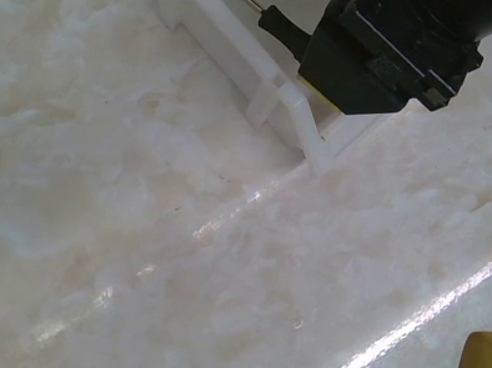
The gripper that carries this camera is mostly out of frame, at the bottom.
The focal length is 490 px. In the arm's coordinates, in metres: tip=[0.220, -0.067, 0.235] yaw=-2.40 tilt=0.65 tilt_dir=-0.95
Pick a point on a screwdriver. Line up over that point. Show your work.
Screwdriver: pixel (294, 39)
Spot straight below the gripper: (183, 296)
Offset right in the picture ≈ 0.062 m
Offset up in the picture ≈ 0.151 m
Picture right, in the arm's axes = (cos(yaw), sin(yaw)) = (cos(-2.40), sin(-2.40)) = (-0.737, -0.675)
Picture up, in the arm's axes = (-sin(yaw), cos(yaw)) = (0.675, -0.737)
Move = offset right × picture right + offset up × picture up = 0.062 × (-0.737, -0.675) + 0.151 × (0.675, -0.737) = (0.056, -0.153) m
Goal = tip + move = (0.220, -0.067) + (0.056, -0.153) = (0.276, -0.220) m
Distance to move = √(0.056² + (-0.153)²) = 0.163 m
Lined up already (within 0.02 m)? 0.163 ≥ 0.02, so no
